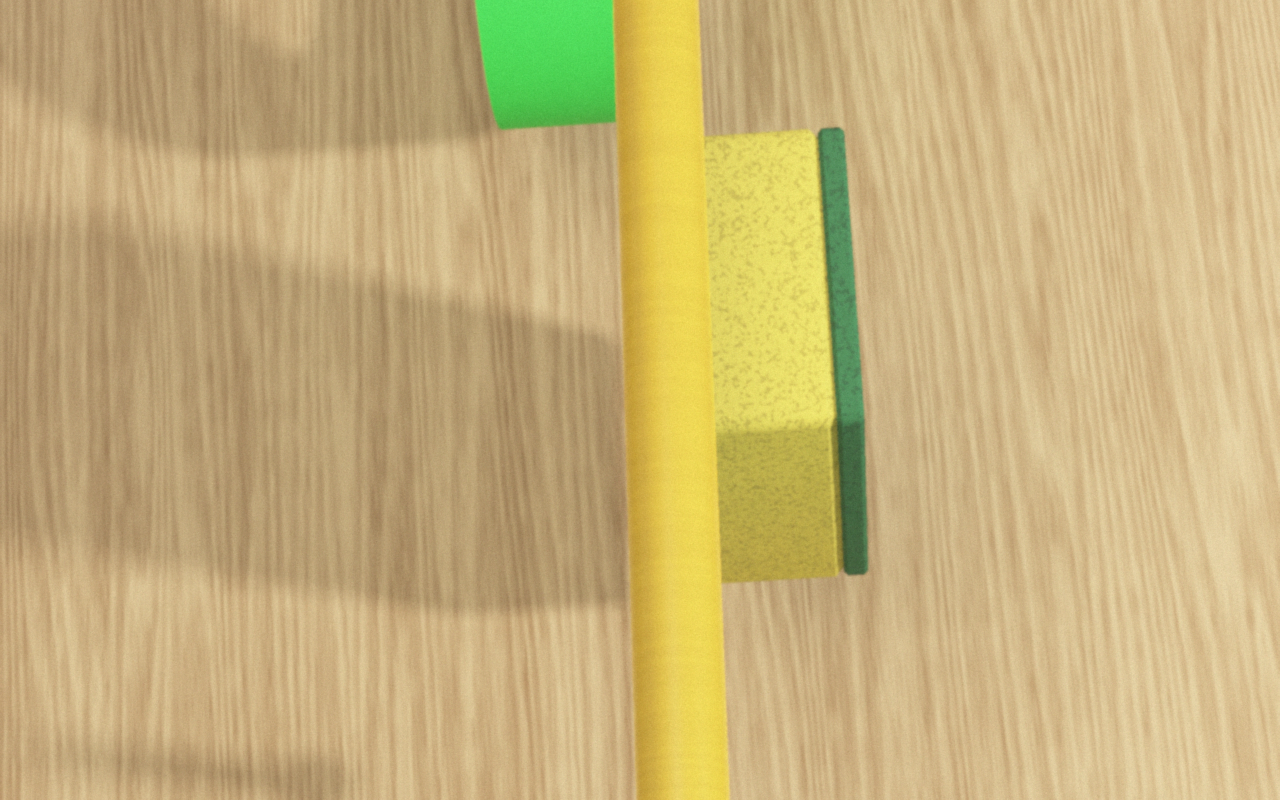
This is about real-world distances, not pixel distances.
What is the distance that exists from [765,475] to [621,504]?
0.483 ft

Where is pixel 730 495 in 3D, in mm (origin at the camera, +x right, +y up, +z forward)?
(20, -22, 799)

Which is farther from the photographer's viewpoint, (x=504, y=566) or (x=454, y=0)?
(x=454, y=0)

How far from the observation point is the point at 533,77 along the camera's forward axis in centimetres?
86.8

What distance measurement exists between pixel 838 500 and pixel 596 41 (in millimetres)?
133

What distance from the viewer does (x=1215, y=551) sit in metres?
0.92

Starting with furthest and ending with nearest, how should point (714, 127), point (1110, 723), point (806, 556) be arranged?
point (714, 127) > point (1110, 723) > point (806, 556)

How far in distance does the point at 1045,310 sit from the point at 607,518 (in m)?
0.13

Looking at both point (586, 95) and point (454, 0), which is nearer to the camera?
point (586, 95)

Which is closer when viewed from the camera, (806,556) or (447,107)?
(806,556)

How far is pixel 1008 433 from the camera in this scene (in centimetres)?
93.1

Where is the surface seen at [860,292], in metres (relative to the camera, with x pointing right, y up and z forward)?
(0.059, 0.029, 0.949)

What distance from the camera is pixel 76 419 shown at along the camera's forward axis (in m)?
0.95

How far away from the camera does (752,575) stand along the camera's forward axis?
0.85 meters

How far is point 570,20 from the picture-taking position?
33.68 inches

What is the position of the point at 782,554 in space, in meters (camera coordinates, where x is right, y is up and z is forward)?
(0.034, -0.037, 0.840)

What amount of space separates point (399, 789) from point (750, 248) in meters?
0.21

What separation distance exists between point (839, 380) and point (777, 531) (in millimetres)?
72

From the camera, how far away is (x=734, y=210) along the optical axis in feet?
2.55

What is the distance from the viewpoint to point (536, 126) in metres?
0.90

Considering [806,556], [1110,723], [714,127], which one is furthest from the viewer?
[714,127]

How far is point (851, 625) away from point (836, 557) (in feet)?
0.24

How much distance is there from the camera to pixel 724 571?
850 millimetres
